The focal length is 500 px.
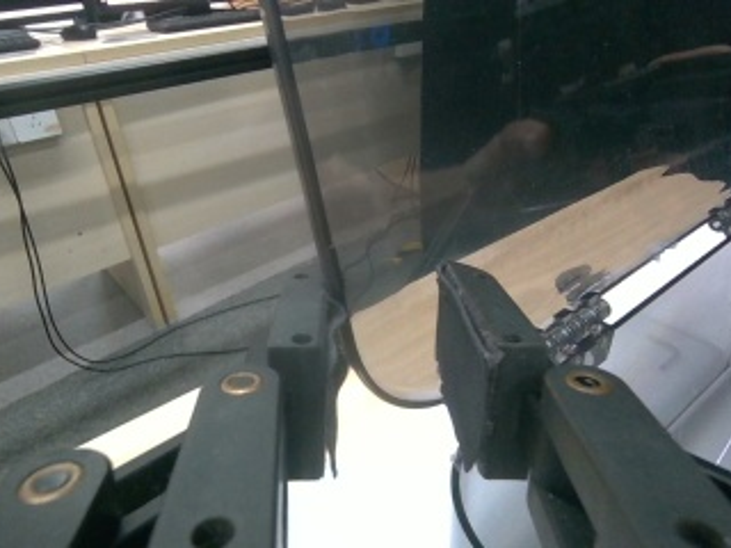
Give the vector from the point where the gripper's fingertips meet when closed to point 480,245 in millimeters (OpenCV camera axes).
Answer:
(25, -15, 12)

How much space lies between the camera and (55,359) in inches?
50.70

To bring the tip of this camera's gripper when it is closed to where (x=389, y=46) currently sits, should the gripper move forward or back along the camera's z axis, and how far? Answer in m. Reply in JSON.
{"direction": "back", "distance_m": 0.023}

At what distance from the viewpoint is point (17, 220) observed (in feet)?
3.321

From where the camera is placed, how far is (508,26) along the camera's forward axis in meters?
0.105

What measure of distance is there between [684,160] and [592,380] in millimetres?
146

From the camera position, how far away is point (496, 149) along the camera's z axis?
11.9cm

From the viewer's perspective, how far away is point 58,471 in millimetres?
55

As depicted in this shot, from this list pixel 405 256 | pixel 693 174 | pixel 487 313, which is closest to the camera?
pixel 487 313

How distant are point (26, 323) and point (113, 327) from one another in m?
0.274

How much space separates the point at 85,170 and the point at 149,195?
0.545 feet

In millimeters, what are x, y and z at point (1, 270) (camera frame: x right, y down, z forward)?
(-796, -8, 1034)

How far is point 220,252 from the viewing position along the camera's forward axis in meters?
1.727

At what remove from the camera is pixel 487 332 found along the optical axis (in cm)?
7.8

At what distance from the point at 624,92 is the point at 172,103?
1.197 meters

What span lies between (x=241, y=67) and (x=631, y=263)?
840 millimetres

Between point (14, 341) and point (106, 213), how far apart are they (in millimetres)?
543

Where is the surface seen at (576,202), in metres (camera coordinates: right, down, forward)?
(0.063, -0.022, 0.152)

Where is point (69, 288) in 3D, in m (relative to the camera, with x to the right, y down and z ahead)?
(-0.950, 0.048, 1.536)

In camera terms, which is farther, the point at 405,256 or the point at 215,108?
the point at 215,108

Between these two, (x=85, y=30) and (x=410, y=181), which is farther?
(x=85, y=30)

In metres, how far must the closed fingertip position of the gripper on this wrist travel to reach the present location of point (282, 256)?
1.628

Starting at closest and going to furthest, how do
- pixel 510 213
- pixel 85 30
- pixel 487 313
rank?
pixel 487 313
pixel 510 213
pixel 85 30

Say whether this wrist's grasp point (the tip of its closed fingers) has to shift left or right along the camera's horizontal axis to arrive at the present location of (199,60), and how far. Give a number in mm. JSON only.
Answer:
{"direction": "left", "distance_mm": 281}

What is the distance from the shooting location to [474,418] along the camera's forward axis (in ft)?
0.259

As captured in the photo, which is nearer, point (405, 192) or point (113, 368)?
point (405, 192)

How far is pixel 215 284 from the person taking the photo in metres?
1.574
